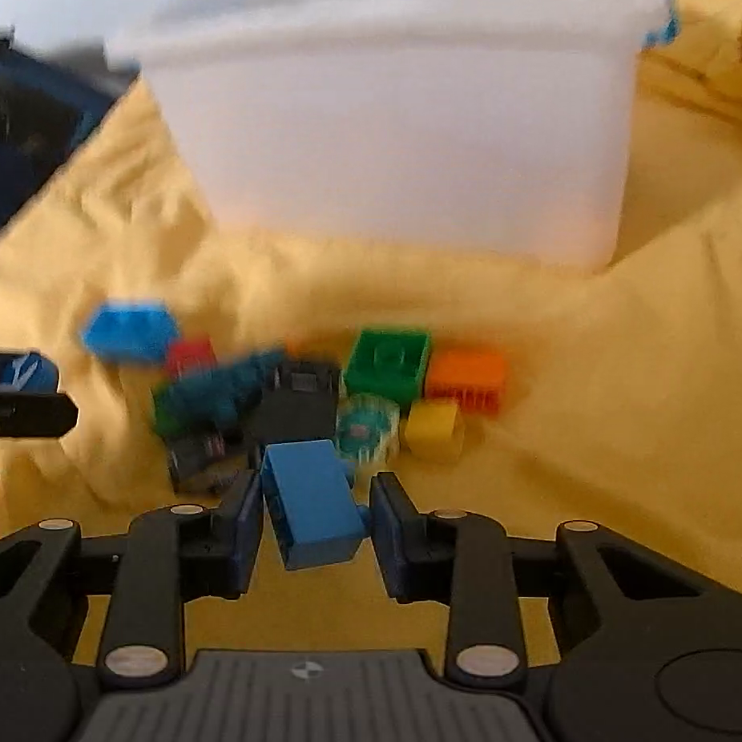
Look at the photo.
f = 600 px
The straight-line distance between the white plastic bin @ (441, 88) and the orange box @ (467, 374) is 5 in.
